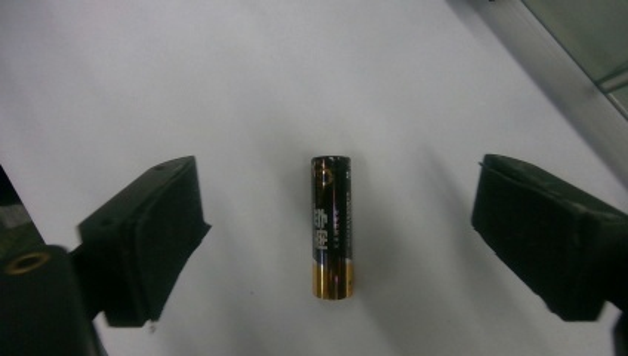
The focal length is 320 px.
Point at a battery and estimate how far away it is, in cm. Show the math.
Position in the image: (332, 251)
Opposite edges: (330, 156), (333, 298)
Apparent size = √((333 - 330)² + (298 - 156)²) = 142 px
True size ≈ 4.8 cm
Distance from the camera = focal length × true size / apparent size = 320 × 4.8 / 142 = 10.8 cm
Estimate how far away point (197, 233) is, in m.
0.10
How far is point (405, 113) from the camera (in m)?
0.12
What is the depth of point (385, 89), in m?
0.12
